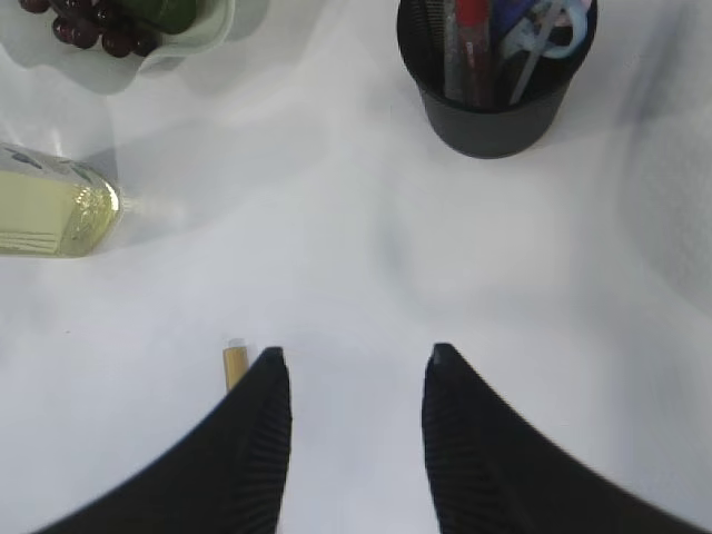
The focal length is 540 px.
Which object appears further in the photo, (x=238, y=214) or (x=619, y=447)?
(x=238, y=214)

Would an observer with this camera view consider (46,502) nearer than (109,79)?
No

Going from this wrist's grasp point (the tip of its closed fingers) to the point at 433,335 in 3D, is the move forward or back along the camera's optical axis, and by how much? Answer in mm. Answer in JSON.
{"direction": "forward", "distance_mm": 210}

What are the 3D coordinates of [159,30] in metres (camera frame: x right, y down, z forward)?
(-0.134, -0.145, 0.371)

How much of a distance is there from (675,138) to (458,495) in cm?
28.7

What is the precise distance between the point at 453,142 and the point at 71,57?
0.244 metres

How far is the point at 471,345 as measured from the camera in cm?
32.6

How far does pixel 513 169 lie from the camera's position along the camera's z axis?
1.066ft

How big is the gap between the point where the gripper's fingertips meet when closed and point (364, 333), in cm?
22.3

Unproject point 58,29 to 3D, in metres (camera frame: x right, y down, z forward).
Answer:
(-0.194, -0.140, 0.355)

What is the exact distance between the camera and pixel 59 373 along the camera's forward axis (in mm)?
395

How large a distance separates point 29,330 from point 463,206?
1.064 feet

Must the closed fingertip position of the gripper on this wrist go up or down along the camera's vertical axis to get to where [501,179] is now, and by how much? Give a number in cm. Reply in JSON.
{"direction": "up", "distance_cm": 6.5}

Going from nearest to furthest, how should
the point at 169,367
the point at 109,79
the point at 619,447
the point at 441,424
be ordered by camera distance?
the point at 441,424 → the point at 619,447 → the point at 109,79 → the point at 169,367

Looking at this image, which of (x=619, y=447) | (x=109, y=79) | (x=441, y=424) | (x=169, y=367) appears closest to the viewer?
(x=441, y=424)

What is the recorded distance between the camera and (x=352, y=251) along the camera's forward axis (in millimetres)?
346

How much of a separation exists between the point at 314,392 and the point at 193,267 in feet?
0.387

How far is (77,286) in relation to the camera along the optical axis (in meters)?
0.395

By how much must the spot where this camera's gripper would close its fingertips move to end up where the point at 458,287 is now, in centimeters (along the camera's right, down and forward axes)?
(6.2, -0.1, 20.8)

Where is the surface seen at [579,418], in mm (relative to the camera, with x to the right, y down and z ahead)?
(124, 97, 310)

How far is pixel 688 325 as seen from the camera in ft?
0.983

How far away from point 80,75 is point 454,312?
0.887 ft

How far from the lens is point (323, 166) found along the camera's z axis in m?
0.353

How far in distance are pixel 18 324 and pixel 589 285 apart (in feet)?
1.295

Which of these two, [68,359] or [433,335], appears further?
[68,359]

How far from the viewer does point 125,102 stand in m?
0.392

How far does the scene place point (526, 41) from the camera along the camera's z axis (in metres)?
0.238
